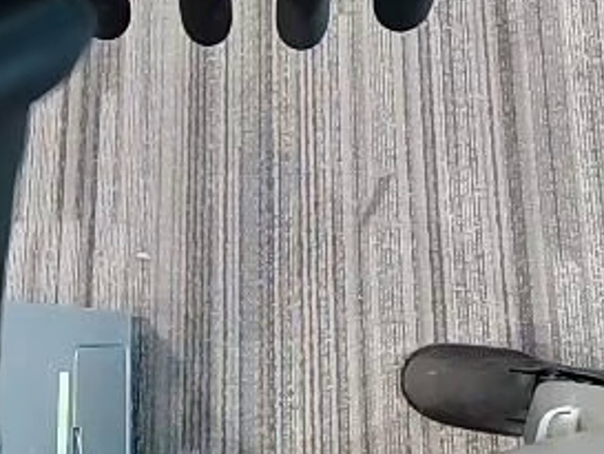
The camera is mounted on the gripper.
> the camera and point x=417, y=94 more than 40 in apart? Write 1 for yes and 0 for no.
0
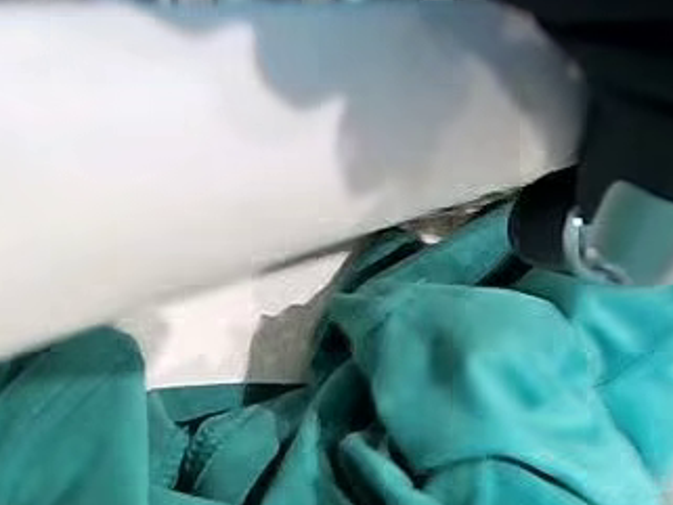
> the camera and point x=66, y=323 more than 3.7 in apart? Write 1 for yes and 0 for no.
0
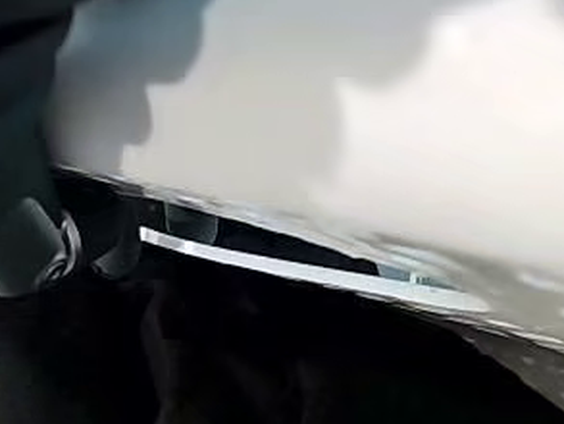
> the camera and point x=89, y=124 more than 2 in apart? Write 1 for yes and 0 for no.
1
